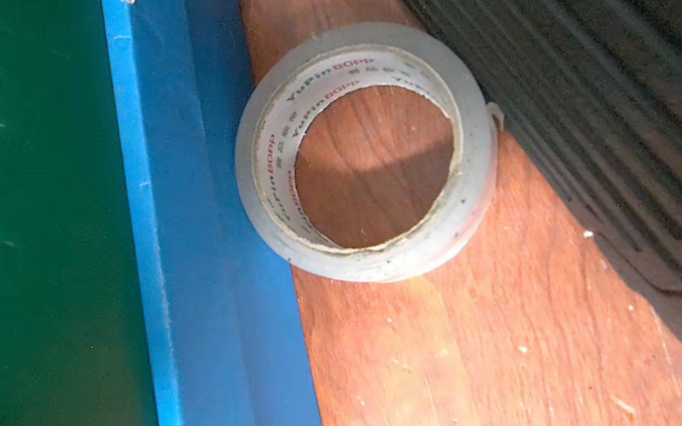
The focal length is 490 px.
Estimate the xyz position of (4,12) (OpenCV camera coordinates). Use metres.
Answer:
(-0.089, -0.051, 0.112)

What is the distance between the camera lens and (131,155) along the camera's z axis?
0.485 feet

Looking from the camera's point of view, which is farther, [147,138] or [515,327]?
[515,327]

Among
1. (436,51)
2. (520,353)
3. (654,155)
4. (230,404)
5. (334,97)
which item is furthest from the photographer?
(334,97)

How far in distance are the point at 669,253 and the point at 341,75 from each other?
132 millimetres

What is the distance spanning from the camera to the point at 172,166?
160 millimetres

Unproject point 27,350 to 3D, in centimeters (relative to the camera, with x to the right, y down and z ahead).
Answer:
(-7.0, 3.0, 9.8)

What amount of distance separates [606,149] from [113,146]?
0.420 ft

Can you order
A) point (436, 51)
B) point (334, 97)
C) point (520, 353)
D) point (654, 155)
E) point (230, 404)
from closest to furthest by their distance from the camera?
1. point (654, 155)
2. point (230, 404)
3. point (436, 51)
4. point (520, 353)
5. point (334, 97)

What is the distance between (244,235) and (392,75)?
9.1 centimetres

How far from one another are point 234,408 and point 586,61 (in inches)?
5.03

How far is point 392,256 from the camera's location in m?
0.193

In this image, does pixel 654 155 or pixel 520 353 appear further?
pixel 520 353

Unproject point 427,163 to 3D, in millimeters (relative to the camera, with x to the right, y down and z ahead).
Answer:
(34, -21, 238)

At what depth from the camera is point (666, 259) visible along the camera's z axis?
0.463 ft

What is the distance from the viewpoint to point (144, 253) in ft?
0.468

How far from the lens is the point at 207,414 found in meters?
0.146

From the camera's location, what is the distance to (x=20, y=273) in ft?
0.333

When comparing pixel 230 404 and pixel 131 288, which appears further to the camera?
pixel 230 404

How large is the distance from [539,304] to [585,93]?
120mm

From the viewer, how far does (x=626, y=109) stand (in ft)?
0.344

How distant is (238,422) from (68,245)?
3.14 inches

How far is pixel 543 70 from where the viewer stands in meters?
0.130
